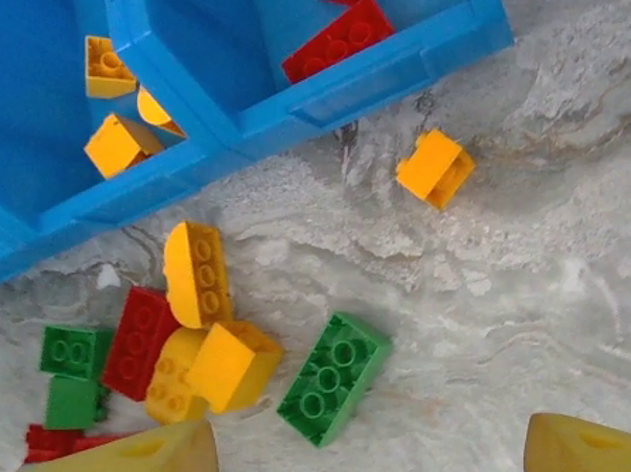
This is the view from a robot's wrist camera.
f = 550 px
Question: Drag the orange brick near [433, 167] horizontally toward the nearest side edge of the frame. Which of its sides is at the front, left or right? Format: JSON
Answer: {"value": "right"}

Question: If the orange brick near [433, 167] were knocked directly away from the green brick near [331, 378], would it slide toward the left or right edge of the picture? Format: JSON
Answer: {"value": "right"}

